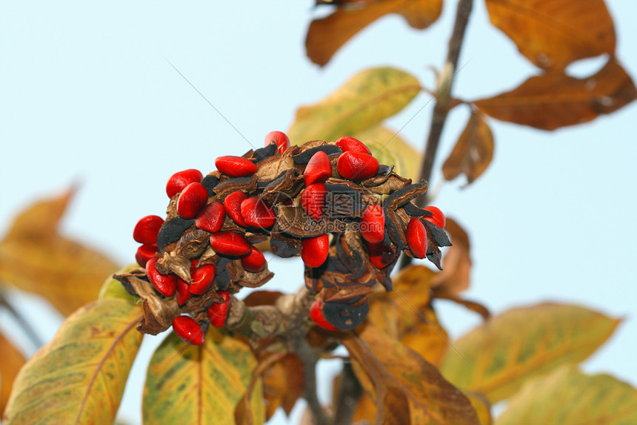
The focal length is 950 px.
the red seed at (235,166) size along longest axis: 11 millimetres
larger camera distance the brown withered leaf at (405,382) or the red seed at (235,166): The brown withered leaf
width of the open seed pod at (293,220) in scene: 52 millimetres
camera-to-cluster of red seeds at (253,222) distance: 248 millimetres
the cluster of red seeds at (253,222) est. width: 50 millimetres
